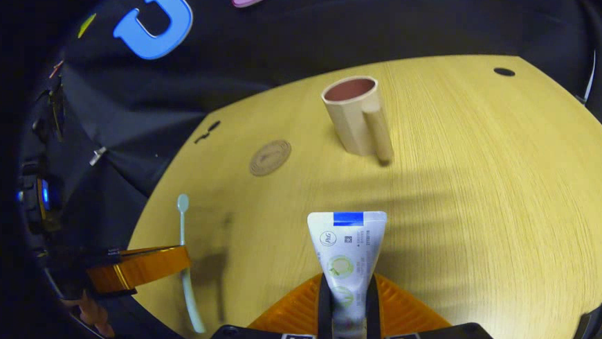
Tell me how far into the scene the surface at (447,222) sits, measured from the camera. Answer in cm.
About 18.2 centimeters
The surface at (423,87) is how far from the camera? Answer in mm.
About 366 millimeters
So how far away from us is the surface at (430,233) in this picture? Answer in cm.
About 18.5 centimeters
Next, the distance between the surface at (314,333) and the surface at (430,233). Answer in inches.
About 6.8 inches
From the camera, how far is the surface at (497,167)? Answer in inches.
About 7.3 inches
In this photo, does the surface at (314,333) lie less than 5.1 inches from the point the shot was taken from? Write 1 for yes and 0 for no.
1
